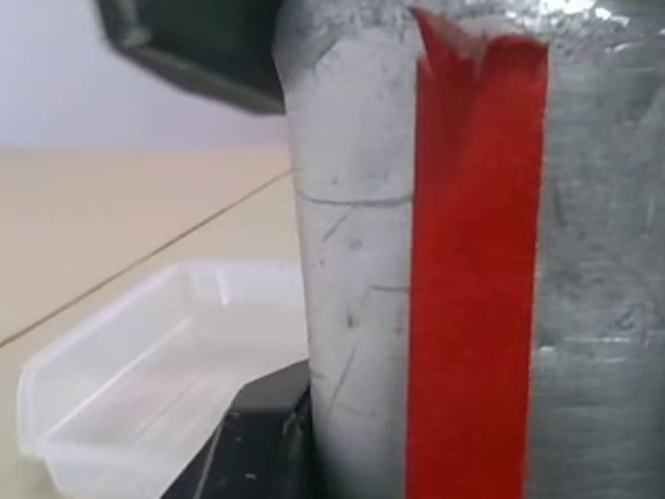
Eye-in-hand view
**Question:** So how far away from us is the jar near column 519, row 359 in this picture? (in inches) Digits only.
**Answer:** 2.4

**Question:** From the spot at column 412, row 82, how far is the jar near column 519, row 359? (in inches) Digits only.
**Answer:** 0.9

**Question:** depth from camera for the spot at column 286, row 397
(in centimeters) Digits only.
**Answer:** 8.1

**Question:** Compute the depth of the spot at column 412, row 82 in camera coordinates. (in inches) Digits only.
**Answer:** 2.5

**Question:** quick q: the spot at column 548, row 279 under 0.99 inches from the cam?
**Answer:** No.

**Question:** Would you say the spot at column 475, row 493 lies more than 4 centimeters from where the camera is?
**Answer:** Yes.

